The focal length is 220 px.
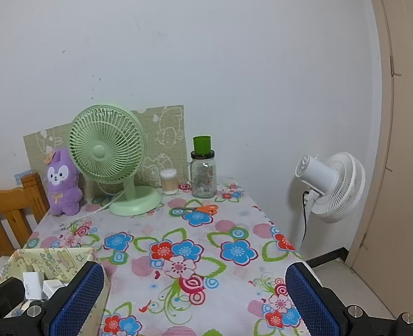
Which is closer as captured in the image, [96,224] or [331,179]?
[96,224]

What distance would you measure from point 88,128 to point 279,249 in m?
0.531

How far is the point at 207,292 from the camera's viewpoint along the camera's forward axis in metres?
0.341

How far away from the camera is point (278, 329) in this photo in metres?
0.254

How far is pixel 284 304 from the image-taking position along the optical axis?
0.302 meters

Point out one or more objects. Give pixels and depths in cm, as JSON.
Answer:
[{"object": "table", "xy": [231, 313], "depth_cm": 29.5}, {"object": "white standing fan", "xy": [331, 185], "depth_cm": 72.8}]

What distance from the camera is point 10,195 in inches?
23.13

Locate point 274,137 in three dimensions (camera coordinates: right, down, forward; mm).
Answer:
(267, -124, 836)

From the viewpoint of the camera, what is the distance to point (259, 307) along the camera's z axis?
301 mm

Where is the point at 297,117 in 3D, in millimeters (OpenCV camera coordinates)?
(371, -215, 832)

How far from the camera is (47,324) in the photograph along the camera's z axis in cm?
4.7

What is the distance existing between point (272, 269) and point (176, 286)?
0.190 meters

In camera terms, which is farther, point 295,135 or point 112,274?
point 295,135

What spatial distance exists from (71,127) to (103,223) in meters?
0.285

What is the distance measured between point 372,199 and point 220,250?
1.097m

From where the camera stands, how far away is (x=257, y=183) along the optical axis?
2.902 feet

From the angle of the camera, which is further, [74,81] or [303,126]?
[303,126]

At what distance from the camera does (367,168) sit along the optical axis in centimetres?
102.5
